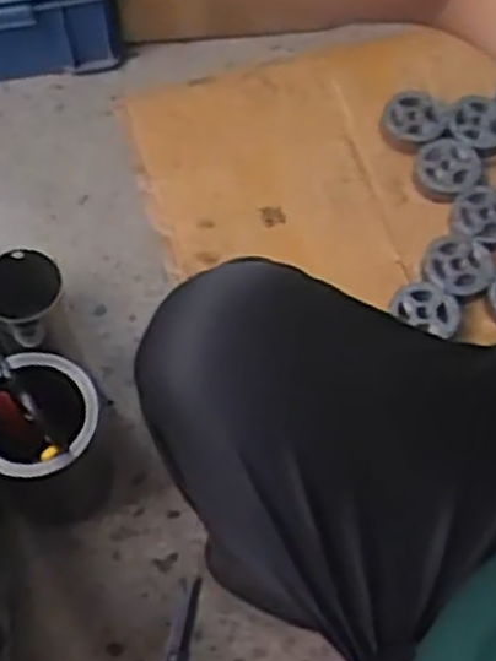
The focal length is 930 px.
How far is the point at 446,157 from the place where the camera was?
3.851 ft

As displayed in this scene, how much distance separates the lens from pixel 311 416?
0.52 m

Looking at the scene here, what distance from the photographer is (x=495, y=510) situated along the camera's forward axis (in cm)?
51.4

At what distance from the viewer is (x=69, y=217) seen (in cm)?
116.4

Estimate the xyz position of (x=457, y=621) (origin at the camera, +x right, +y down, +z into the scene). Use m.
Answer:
(0.102, 0.142, 0.458)

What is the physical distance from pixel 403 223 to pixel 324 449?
0.68m

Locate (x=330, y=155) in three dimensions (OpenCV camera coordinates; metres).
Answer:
(0.106, -0.225, 1.195)

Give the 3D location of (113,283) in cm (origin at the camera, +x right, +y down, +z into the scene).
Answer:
(-16.1, -5.6, 111.5)

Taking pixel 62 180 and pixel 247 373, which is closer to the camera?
pixel 247 373

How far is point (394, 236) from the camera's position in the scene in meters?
1.14

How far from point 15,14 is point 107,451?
1.850 ft

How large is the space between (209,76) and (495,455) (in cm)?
85.6

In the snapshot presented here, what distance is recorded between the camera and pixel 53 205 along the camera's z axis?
1.17m

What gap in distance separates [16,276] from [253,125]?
1.503 feet

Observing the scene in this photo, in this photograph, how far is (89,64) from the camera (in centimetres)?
127.6

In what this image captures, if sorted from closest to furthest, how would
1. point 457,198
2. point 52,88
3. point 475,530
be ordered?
point 475,530 → point 457,198 → point 52,88

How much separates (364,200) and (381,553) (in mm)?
710

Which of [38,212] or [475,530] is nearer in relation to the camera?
[475,530]

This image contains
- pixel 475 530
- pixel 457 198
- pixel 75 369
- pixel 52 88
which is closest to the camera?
pixel 475 530

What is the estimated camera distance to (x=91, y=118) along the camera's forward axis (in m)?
1.23

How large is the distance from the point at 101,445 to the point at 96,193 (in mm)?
348

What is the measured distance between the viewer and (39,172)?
1.19 meters

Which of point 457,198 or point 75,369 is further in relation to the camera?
point 457,198
